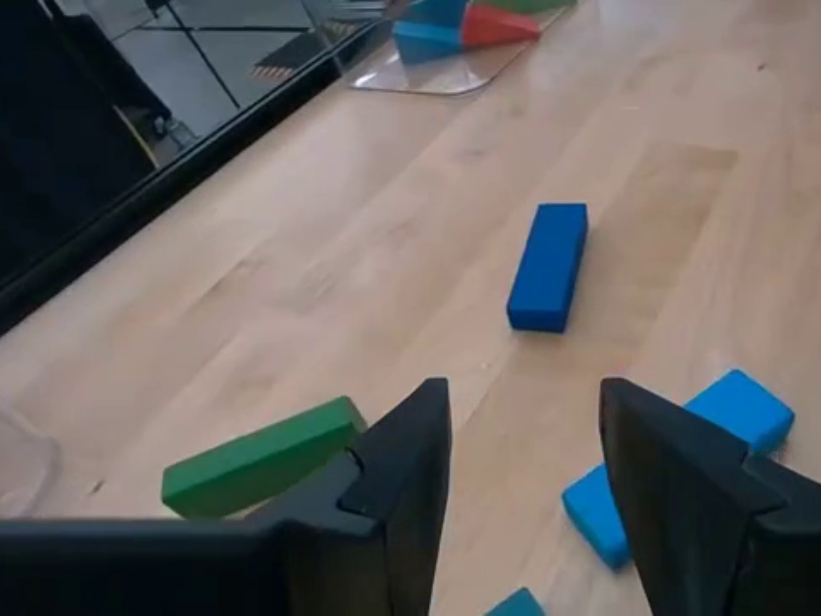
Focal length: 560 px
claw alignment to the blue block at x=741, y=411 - 8cm right; 4cm down.
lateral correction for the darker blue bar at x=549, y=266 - Right.
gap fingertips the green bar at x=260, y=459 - 13cm.
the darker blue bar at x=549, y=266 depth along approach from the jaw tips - 14cm.
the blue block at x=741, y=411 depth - 18cm.
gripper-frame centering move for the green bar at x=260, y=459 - 9cm left; 6cm down.
